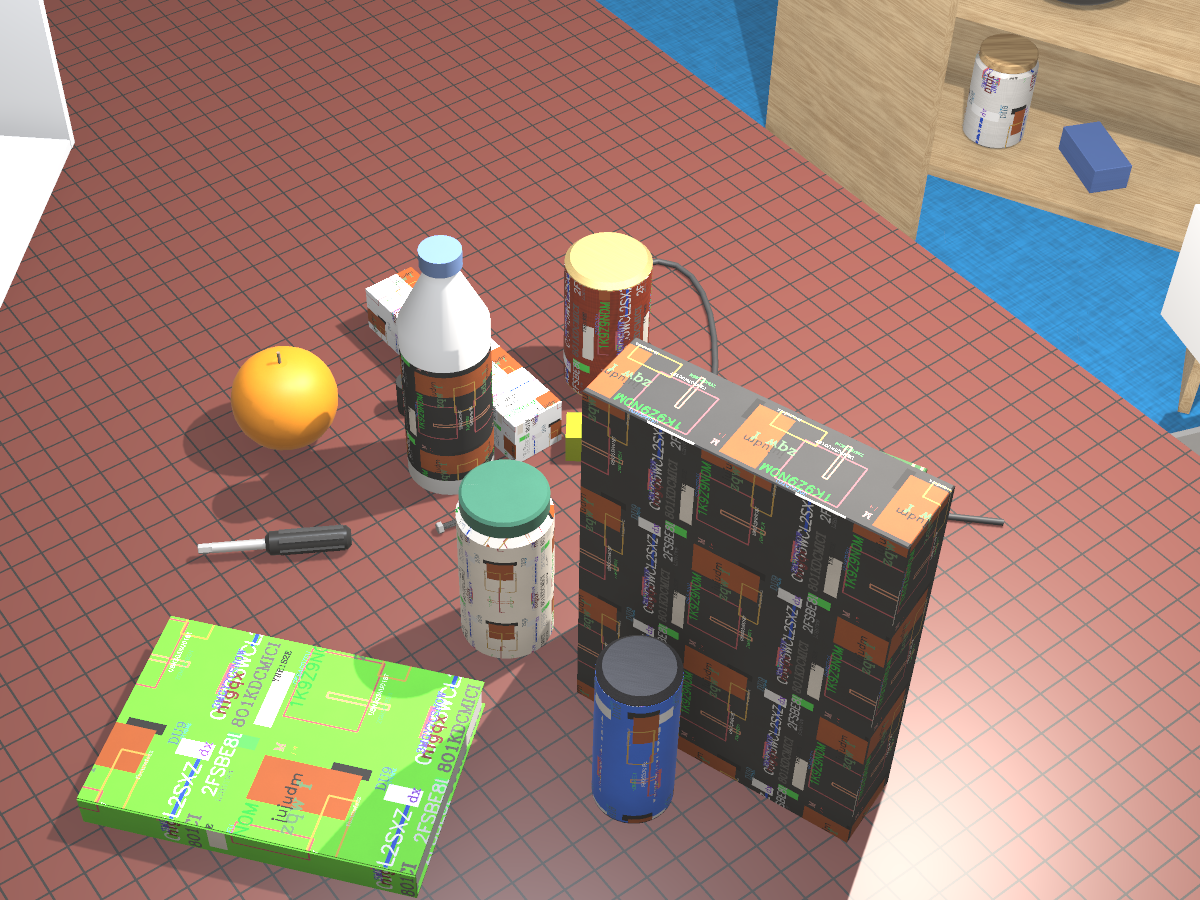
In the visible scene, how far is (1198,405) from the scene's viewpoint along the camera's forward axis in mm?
2358

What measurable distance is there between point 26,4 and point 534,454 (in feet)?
1.930

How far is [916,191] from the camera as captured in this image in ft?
8.191

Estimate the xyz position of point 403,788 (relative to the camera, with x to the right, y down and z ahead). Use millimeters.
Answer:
(-124, 214, 1190)

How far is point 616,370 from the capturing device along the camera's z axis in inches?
42.59

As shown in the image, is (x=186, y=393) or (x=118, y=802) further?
(x=186, y=393)

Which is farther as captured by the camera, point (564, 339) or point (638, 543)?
point (564, 339)

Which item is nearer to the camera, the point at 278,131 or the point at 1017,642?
the point at 1017,642

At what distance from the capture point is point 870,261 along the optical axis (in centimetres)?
159.4

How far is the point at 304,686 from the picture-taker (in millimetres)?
1244

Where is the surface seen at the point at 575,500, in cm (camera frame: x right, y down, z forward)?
(-1.8, 3.7, 139.8)

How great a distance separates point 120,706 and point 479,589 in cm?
25.5

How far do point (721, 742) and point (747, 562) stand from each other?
18.0 cm

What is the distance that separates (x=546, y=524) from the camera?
1.217 m

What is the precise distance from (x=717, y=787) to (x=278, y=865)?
0.932 feet

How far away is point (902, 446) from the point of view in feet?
4.735

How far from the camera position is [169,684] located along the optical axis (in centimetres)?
124.3

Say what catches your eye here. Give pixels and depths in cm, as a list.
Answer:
- book (287,755): 120.6 cm
- bottle (445,371): 130.8 cm
